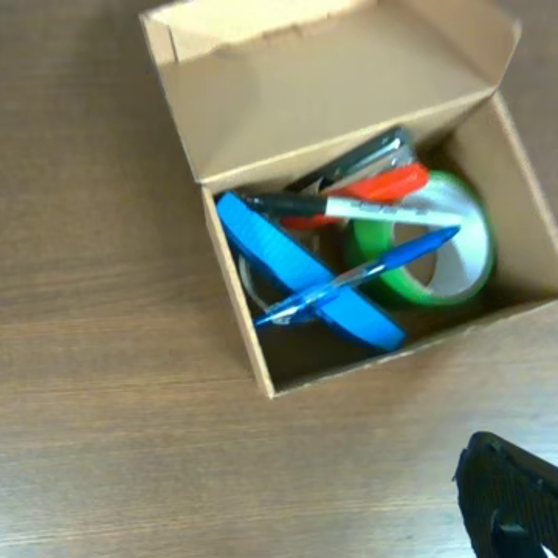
<question>In a left-right mirrored copy of the photo, which side of the green tape roll near (464, 258) is the marker near (282, 315) on, right or left?</question>
<answer>right</answer>
<question>In a pixel editor, which arrow, right or left, would you hold to drag a marker placed on the marker near (282, 315) over to the green tape roll near (464, 258)?</question>
<answer>right</answer>
